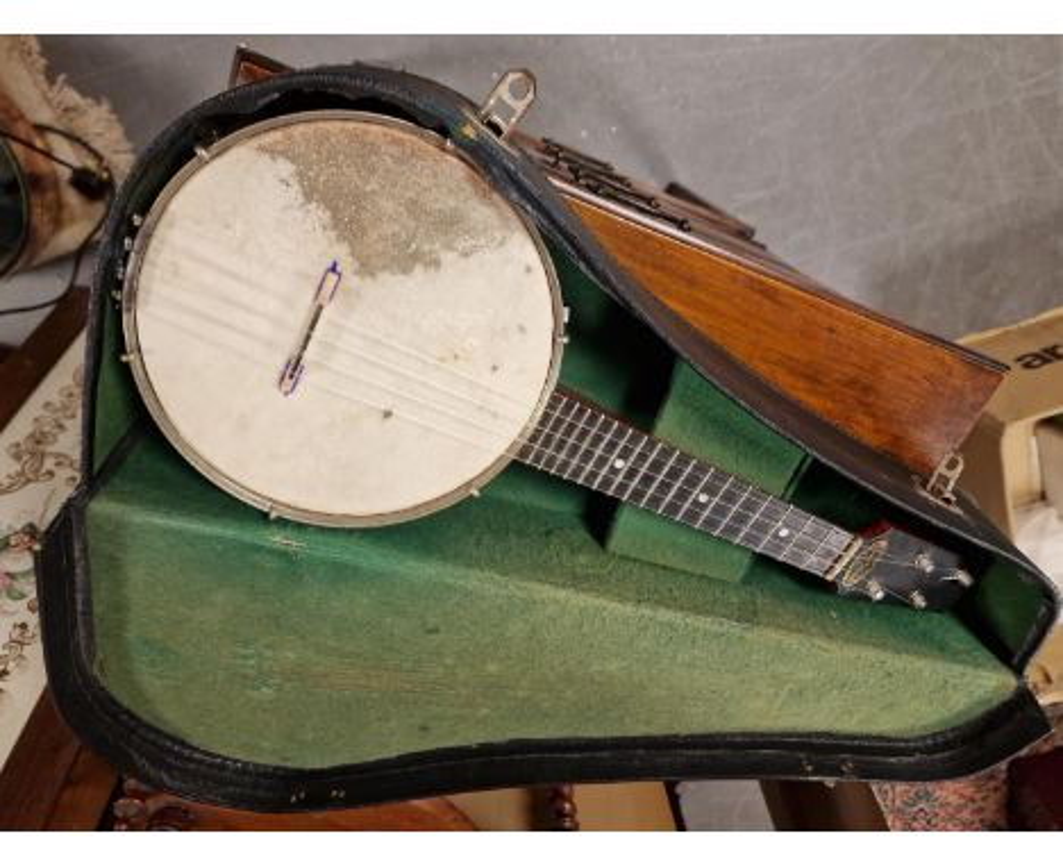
The banjolele seen at column 409, row 355 — real length? Answer in a sentence.
I make the banjolele seen at column 409, row 355 about 525 millimetres.

check: width of the neck of banjolele seen at column 675, row 485 < 80 millimetres? Write 1 for yes and 0 for no.
1

camera to the banjolele seen at column 409, row 355 distance pls
Tell me briefly.
Close to 760 millimetres.

